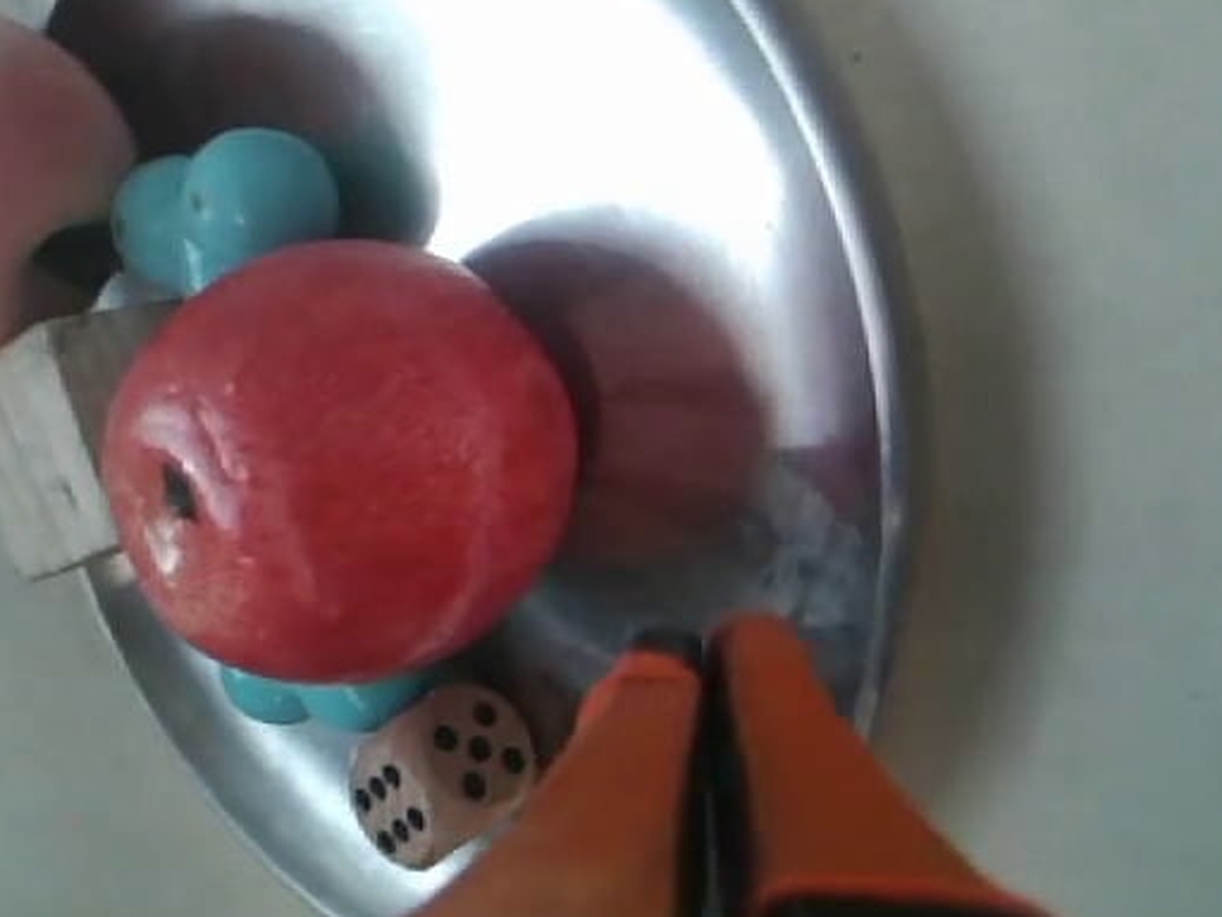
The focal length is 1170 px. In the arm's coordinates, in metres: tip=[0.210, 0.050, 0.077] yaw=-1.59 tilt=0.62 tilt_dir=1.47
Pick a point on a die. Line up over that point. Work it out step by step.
Die: pixel (447, 770)
Going straight down, the gripper lands at: (1027, 469)
Gap right in the image: about -0.104 m
Gap up in the image: about -0.082 m
Image right, in the arm's axes = (cos(yaw), sin(yaw)) = (cos(-1.59), sin(-1.59)) = (-0.019, -1.000)
Image up, in the arm's axes = (-sin(yaw), cos(yaw)) = (1.000, -0.019)
Move = gap right * image right + gap up * image up = -0.104 * (-0.019, -1.000) + (-0.082) * (1.000, -0.019) = (-0.080, 0.106) m
Goal = tip + move = (0.210, 0.050) + (-0.080, 0.106) = (0.130, 0.156) m
Length of the move = sqrt((-0.080)^2 + 0.106^2) = 0.133 m
Already lined up (within 0.02 m)? 0.133 >= 0.02, so no
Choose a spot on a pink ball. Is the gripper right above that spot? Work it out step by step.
Pink ball: pixel (44, 144)
Going straight down, the gripper lands at: (1027, 469)
Gap right in the image: about -0.203 m
Gap up in the image: about 0.039 m
Image right, in the arm's axes = (cos(yaw), sin(yaw)) = (cos(-1.59), sin(-1.59)) = (-0.019, -1.000)
Image up, in the arm's axes = (-sin(yaw), cos(yaw)) = (1.000, -0.019)
Move = gap right * image right + gap up * image up = -0.203 * (-0.019, -1.000) + 0.039 * (1.000, -0.019) = (0.043, 0.202) m
Goal = tip + move = (0.210, 0.050) + (0.043, 0.202) = (0.253, 0.252) m
Length of the move = sqrt(0.043^2 + 0.202^2) = 0.207 m
Lined up (within 0.02 m)? 0.207 >= 0.02, so no
